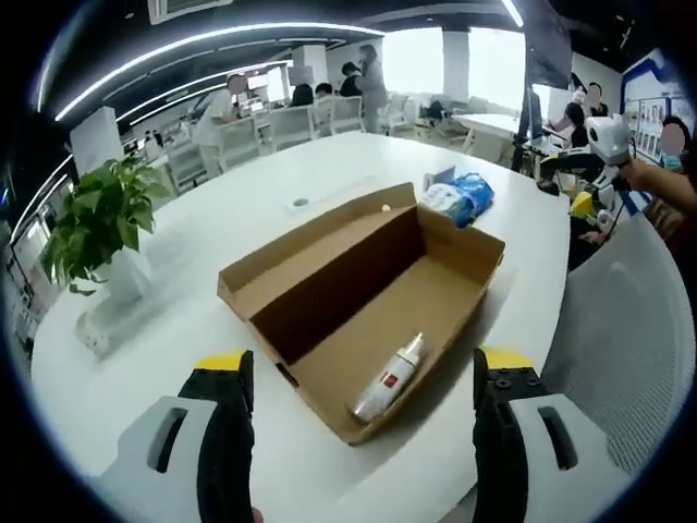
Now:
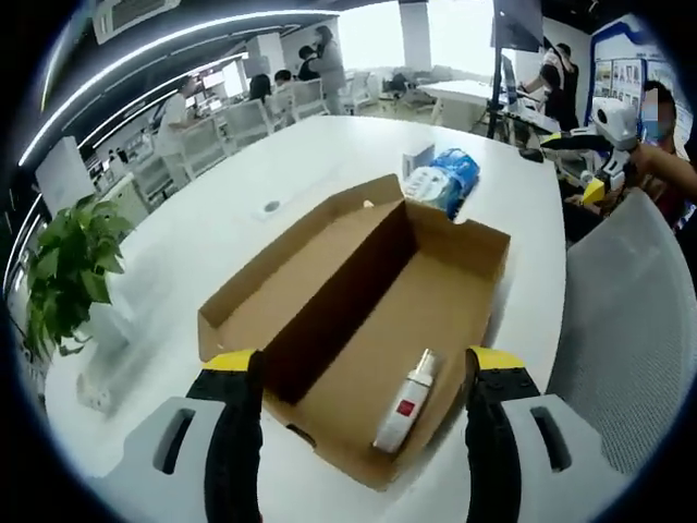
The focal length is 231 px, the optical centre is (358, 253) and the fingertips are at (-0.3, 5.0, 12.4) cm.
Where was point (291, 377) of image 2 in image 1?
[292, 338]
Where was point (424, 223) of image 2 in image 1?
[432, 229]
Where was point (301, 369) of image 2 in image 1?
[302, 333]
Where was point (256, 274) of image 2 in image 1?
[279, 251]
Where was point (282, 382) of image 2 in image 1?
[283, 340]
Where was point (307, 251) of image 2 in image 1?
[327, 240]
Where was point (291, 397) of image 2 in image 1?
[287, 358]
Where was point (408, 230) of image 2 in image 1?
[419, 235]
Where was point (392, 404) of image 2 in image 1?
[378, 374]
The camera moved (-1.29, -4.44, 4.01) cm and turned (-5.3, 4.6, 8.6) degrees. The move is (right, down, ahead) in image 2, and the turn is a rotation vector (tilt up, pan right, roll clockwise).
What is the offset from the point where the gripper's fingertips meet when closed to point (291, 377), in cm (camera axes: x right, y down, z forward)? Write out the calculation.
In image 1: (292, 338)
Lens distortion: too large to triangulate
Estimated depth ≈ 21.9 cm
Right of the camera ≈ -7.3 cm
Down from the camera ≈ 13.6 cm
From the fingertips = (right, down, depth) − fingertips = (-7.3, 13.6, 21.9) − (-0.3, 5.0, 12.4) = (-7.0, 8.6, 9.5) cm
Would closing now pinch that exact spot? no
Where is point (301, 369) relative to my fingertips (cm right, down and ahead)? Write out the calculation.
In image 1: (302, 333)
Lens distortion: too large to triangulate
Estimated depth ≈ 23.0 cm
Right of the camera ≈ -6.4 cm
Down from the camera ≈ 13.1 cm
From the fingertips = (right, down, depth) − fingertips = (-6.4, 13.1, 23.0) − (-0.3, 5.0, 12.4) = (-6.1, 8.1, 10.6) cm
Would closing now pinch that exact spot? no
